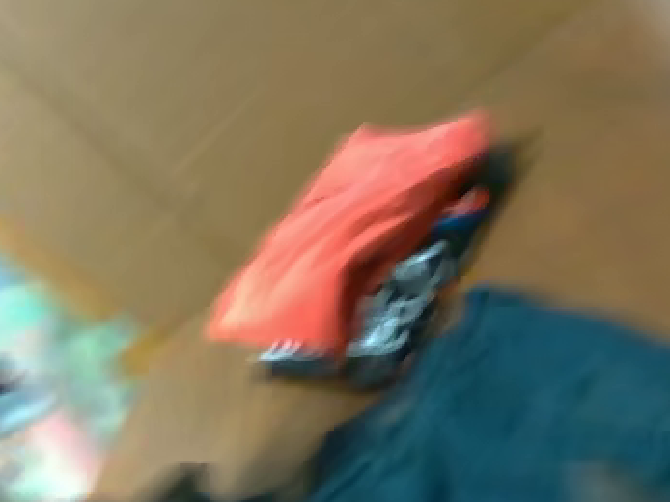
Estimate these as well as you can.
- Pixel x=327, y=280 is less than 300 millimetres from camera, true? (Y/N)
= N.
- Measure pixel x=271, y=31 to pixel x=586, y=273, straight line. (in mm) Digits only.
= 544
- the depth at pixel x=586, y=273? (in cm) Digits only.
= 36.4
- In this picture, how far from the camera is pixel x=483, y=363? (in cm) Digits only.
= 35.7
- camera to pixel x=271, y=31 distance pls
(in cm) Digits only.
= 77.5
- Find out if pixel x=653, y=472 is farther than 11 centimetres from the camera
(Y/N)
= Y.
